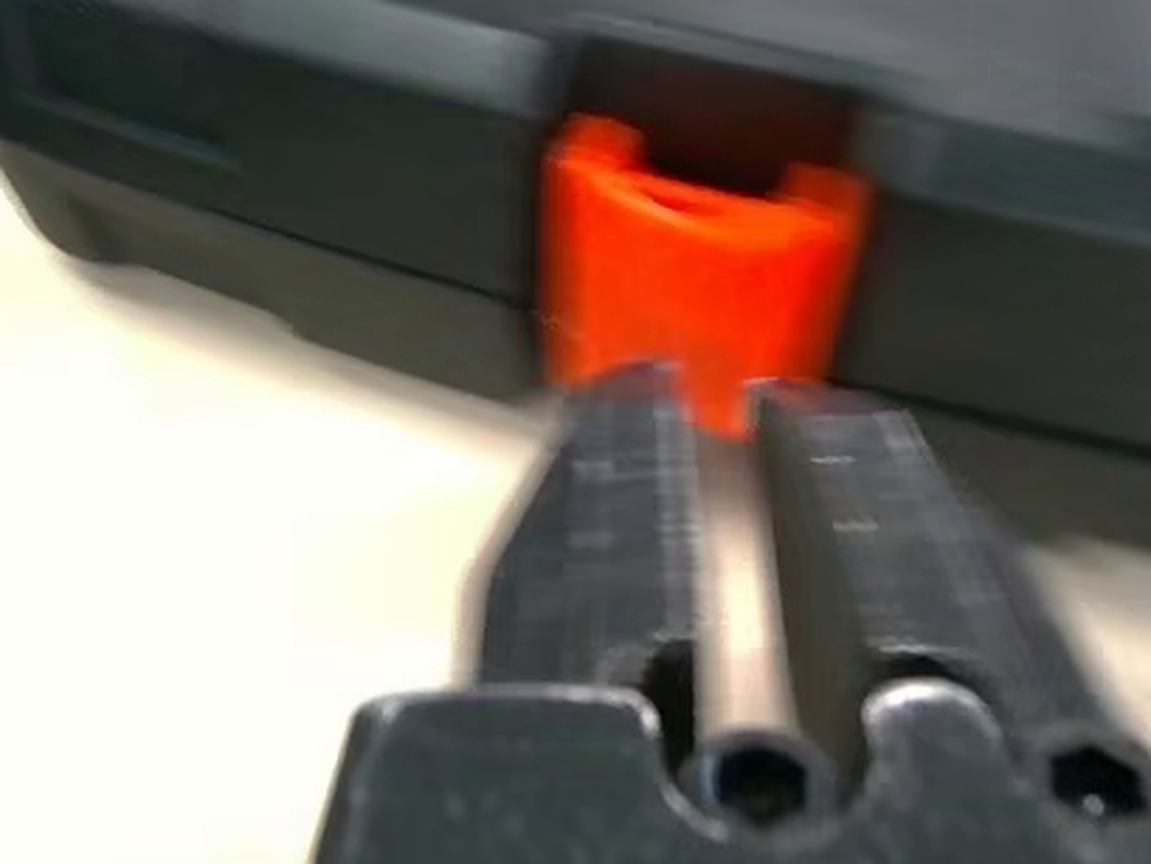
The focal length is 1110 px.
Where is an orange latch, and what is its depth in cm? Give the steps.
Position in the image: (662, 265)
Endpoints: (545, 251), (840, 315)
Size in pixels = √((840 − 545)² + (315 − 251)²) = 302 px
Real size ≈ 3.0 cm
Depth = focal length × real size / size in pixels = 1110 × 3.0 / 302 = 11.0 cm
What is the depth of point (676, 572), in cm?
6.1
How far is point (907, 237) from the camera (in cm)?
9.8
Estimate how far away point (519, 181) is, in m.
0.106
